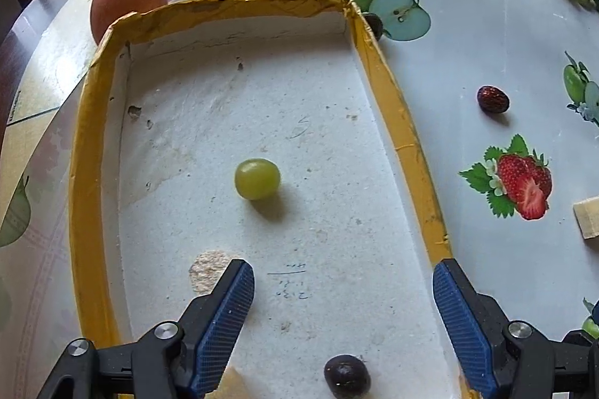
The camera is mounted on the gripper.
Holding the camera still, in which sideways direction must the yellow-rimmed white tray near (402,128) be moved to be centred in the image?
left
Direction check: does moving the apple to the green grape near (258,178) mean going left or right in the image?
right
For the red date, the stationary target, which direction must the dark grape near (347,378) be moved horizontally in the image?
right
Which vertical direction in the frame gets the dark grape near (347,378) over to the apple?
up
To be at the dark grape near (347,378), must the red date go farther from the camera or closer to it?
closer
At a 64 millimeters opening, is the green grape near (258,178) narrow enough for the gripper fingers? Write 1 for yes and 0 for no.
1
